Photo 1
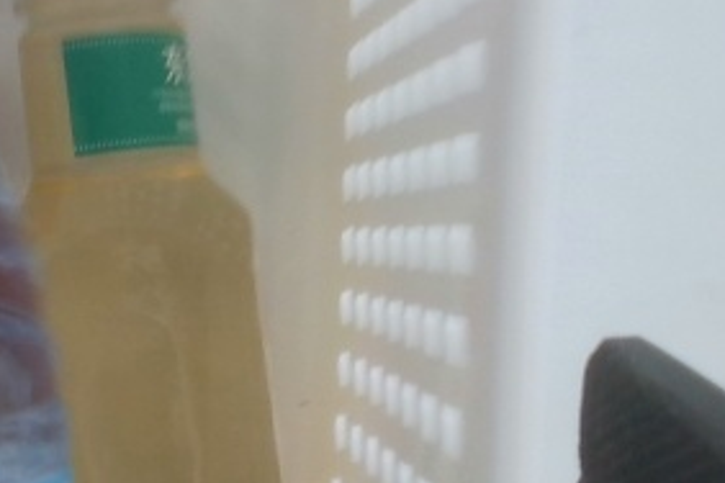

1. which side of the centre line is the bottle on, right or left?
Left.
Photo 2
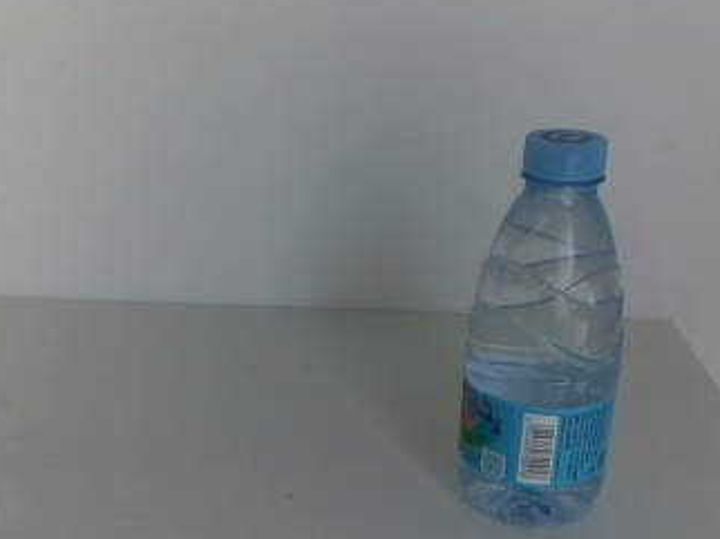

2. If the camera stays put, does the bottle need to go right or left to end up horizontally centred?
Left.
